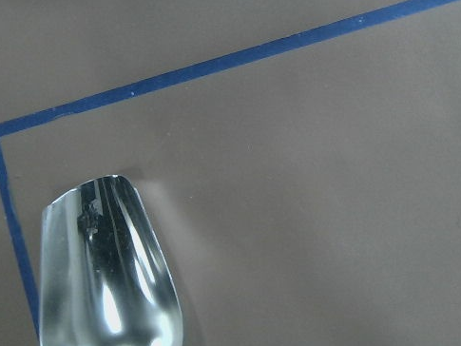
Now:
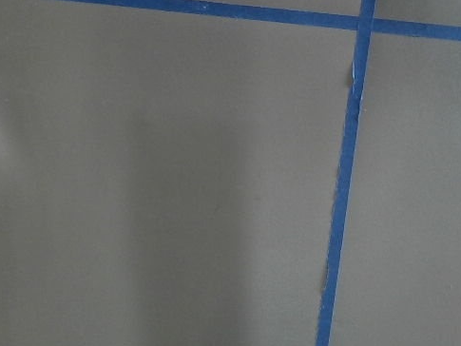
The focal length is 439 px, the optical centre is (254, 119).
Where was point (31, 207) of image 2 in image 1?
[258, 300]
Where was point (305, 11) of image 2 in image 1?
out of view
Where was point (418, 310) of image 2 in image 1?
out of view
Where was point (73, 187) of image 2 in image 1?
[295, 261]
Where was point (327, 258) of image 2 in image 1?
out of view
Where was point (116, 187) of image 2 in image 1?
[340, 242]
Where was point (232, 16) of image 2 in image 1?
[392, 18]
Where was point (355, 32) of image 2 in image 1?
out of view
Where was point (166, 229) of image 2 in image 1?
[412, 266]
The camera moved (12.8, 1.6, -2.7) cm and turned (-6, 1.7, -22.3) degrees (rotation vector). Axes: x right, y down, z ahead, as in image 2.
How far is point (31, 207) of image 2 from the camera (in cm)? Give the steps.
Same point in image 1: (258, 300)
Lens distortion: small
Without the rotation = (258, 300) rotated by (6, -1.7, 22.3) degrees = (187, 236)
Parallax in x = 187 - 31 = 156 px
Pixels from centre = 187 - 254 = -67 px
Depth = (focal length * move right - pixels from centre * move ahead) / parallax = (439 * 12.8 - (-67) * (-2.7)) / 156 = (5619.2 - 180.9) / 156 = 5438.3 / 156 = 34.9 cm
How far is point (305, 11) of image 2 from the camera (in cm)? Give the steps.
Same point in image 1: out of view, so can't triangulate
Estimated depth: about 32.2 cm
